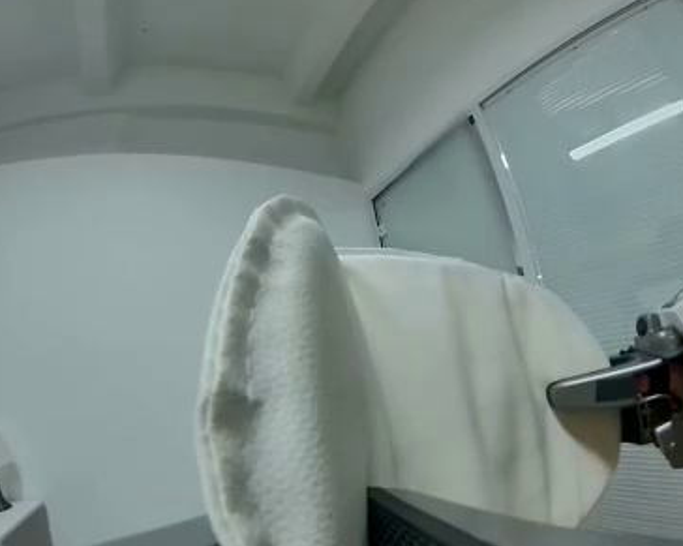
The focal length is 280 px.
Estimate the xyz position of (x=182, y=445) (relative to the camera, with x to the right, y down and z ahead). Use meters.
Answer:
(-0.786, 0.789, 1.089)

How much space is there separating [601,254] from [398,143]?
4.824ft

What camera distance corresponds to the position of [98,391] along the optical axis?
3.331ft

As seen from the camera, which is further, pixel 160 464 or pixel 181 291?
pixel 181 291

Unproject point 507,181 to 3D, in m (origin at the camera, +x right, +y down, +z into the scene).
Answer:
(0.770, -0.468, 1.260)

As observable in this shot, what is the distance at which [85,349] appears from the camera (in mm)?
1058

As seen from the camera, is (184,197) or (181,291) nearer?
(181,291)

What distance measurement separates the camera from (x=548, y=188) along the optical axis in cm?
110.3

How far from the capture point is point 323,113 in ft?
8.523

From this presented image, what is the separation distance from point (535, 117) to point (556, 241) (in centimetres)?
60.5

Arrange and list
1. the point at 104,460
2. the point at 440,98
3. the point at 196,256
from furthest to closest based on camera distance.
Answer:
the point at 440,98
the point at 196,256
the point at 104,460

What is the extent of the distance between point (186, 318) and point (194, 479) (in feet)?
2.684

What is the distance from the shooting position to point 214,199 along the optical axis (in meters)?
1.656

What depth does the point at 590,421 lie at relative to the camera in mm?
173

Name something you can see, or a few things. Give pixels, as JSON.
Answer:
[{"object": "cushion", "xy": [475, 387]}]

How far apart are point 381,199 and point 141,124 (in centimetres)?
181.2

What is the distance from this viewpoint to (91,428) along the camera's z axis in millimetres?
928

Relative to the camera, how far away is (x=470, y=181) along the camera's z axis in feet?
4.811
